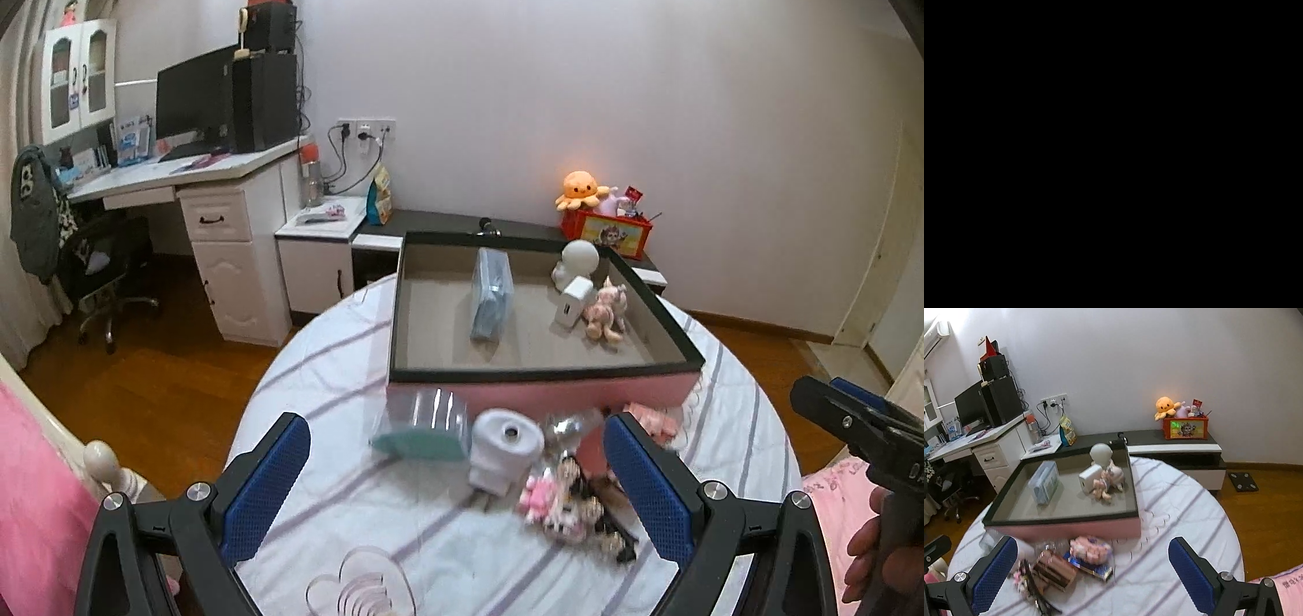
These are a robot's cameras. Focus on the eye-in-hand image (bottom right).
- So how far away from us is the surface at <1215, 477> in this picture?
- 111.8 centimeters.
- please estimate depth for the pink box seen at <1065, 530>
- 24.6 centimeters.
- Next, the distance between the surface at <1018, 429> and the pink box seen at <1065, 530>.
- 125.8 centimeters.
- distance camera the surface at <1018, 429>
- 125.5 centimeters.
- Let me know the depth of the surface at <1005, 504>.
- 32.7 centimeters.
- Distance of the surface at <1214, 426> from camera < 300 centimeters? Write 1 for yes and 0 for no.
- 1
